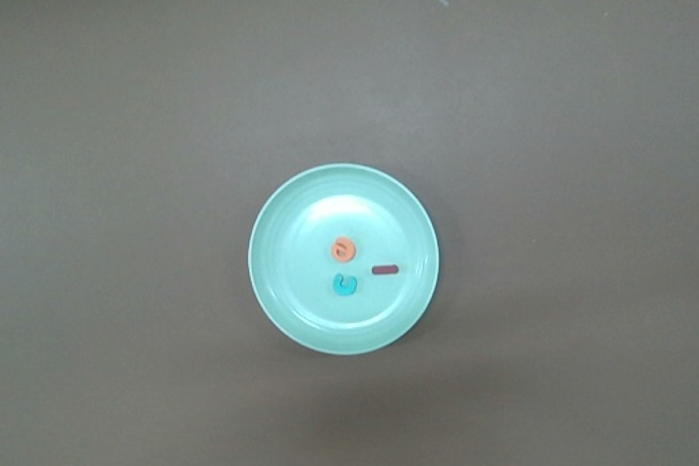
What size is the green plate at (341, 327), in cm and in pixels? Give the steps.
True span ≈ 19.8 cm
Opposite edges: (248, 259), (439, 259)
Span in pixels = 439 - 248 = 191 px
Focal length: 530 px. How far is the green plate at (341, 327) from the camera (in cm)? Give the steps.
Distance from the camera = focal length * true span / span in pixels = 530 * 19.8 / 191 = 54.9 cm
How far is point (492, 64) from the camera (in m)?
0.537
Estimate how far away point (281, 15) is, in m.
0.535
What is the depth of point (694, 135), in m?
0.542
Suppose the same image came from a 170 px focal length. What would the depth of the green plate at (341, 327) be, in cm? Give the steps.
Distance from the camera = focal length * true span / span in pixels = 170 * 19.8 / 191 = 17.6 cm
